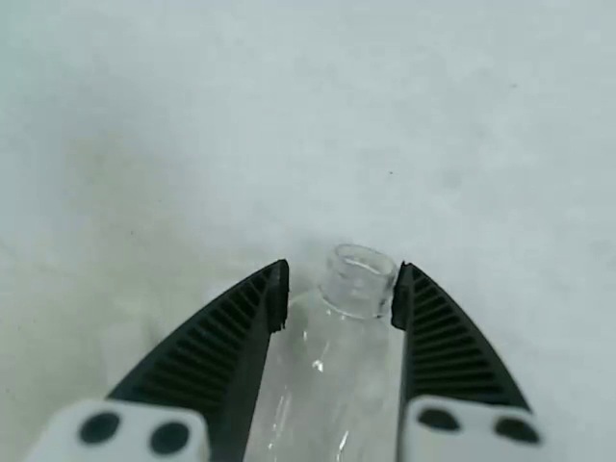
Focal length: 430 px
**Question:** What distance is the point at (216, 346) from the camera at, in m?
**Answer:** 0.100 meters

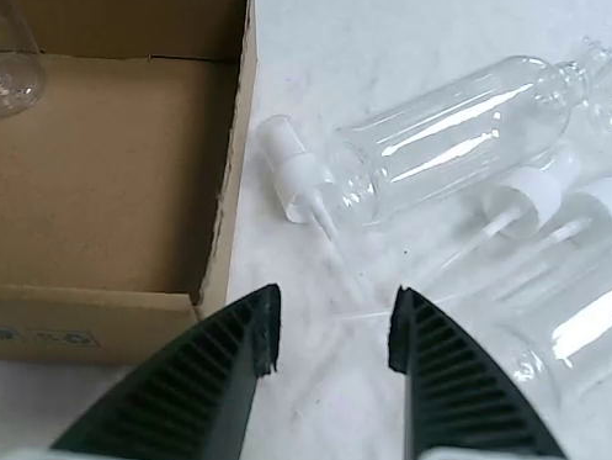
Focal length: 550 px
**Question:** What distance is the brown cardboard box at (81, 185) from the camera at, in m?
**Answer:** 0.230 meters

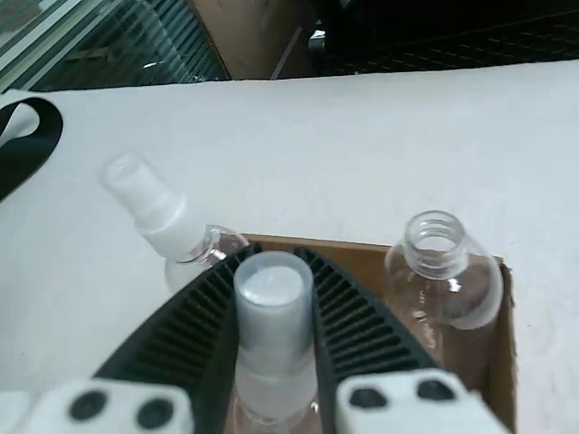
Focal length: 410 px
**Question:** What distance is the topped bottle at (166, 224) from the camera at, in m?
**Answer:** 0.153 meters

